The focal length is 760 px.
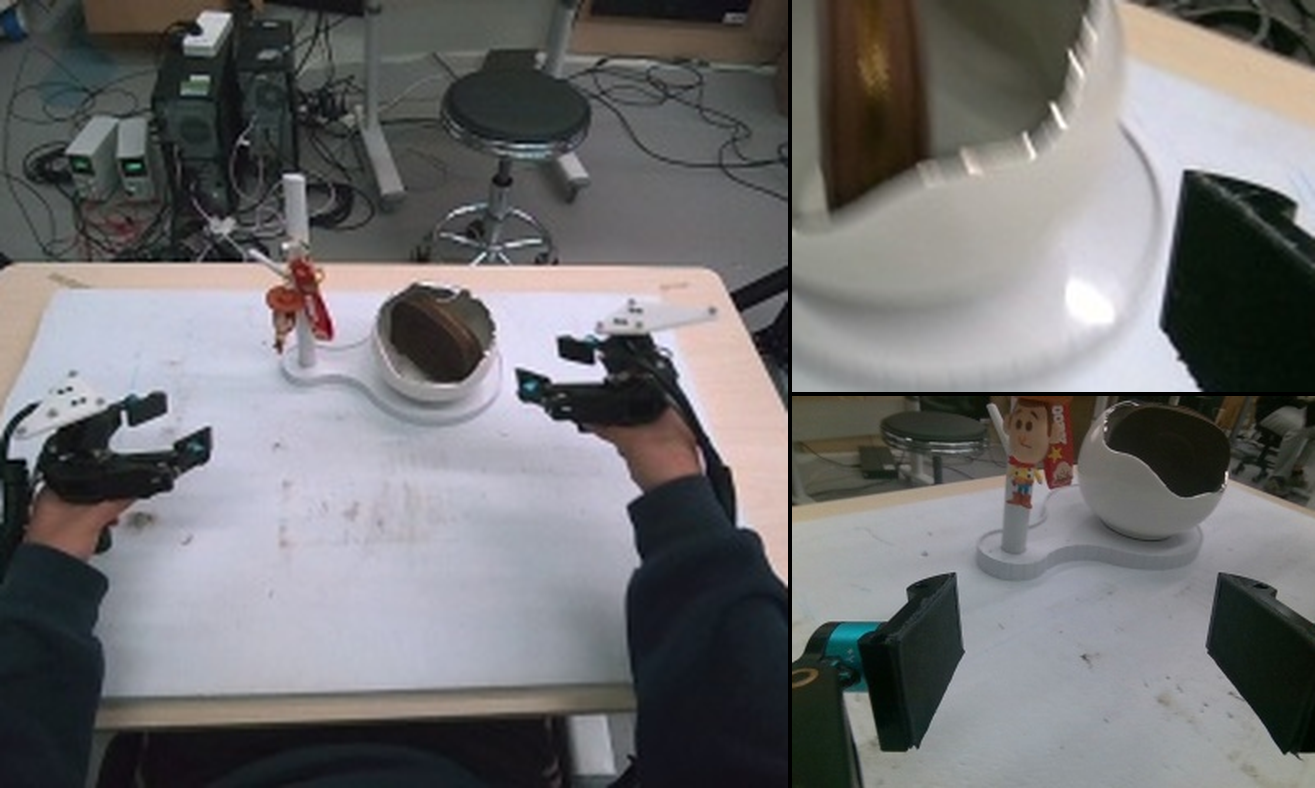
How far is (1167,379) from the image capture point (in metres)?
0.251

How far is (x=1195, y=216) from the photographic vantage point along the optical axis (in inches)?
4.35

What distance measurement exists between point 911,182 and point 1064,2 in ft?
0.221

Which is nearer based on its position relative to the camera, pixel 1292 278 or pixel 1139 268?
pixel 1292 278

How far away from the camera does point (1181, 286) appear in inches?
4.51

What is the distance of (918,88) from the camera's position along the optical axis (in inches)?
7.15

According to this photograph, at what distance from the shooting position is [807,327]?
0.228 meters

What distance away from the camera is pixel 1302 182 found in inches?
13.02

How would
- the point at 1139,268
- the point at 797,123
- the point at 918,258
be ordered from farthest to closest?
1. the point at 1139,268
2. the point at 797,123
3. the point at 918,258

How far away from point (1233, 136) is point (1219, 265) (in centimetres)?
24.9

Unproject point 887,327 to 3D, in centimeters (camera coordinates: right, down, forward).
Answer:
(-5.2, 4.2, 23.2)

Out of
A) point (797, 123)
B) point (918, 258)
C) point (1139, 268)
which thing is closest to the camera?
point (918, 258)

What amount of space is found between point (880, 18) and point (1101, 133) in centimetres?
6.4

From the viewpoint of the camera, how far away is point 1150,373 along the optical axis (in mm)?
252

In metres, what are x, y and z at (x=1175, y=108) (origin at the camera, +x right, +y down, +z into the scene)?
(0.050, -0.037, 0.355)

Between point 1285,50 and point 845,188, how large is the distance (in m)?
1.493

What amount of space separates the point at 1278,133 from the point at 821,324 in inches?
8.45

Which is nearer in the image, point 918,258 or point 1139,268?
point 918,258

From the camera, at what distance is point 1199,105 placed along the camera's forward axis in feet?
1.175

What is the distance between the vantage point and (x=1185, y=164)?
12.93 inches

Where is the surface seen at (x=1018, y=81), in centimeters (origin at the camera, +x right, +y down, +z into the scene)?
(-1.1, -3.2, 22.3)

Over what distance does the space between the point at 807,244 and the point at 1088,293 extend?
0.338 ft

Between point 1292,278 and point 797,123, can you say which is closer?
point 1292,278
